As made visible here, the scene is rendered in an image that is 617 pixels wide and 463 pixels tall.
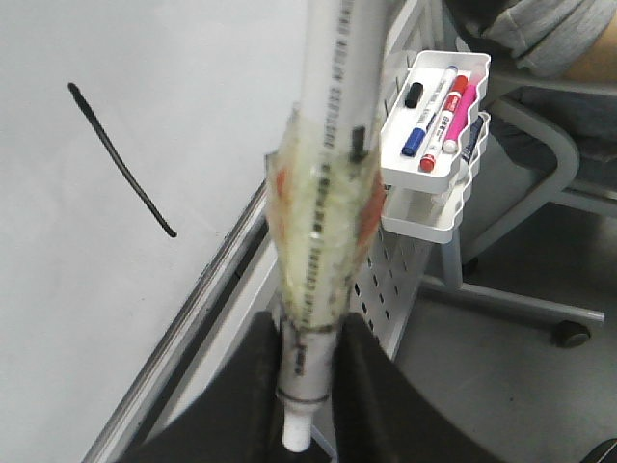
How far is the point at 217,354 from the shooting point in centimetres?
30.4

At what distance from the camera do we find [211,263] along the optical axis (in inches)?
11.07

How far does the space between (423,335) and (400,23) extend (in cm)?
69.7

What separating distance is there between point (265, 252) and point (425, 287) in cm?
79.4

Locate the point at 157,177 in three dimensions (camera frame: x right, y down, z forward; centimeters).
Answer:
(-7.4, -1.7, 23.3)

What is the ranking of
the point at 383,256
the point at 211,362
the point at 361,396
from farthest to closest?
the point at 383,256 > the point at 211,362 > the point at 361,396

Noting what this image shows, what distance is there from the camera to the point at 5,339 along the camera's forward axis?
0.588 feet

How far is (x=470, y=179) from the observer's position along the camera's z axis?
0.55 metres

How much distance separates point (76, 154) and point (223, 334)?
0.16 m

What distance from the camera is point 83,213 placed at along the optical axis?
20.1cm

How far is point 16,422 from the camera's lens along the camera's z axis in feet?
0.62

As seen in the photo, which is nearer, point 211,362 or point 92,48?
point 92,48

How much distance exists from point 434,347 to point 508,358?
0.14 m

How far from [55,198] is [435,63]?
0.48 meters

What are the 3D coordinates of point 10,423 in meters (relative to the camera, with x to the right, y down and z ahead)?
(-0.116, 0.082, 0.186)

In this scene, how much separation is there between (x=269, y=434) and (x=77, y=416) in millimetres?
171

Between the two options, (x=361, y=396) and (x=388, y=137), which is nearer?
(x=361, y=396)

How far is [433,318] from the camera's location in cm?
103.0

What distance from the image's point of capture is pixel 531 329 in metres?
0.97

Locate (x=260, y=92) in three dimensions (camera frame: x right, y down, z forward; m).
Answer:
(-0.030, -0.075, 0.298)

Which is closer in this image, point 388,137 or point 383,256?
point 388,137

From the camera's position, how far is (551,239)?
108.0 cm

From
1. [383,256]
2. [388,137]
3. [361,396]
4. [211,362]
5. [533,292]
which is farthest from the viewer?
[533,292]
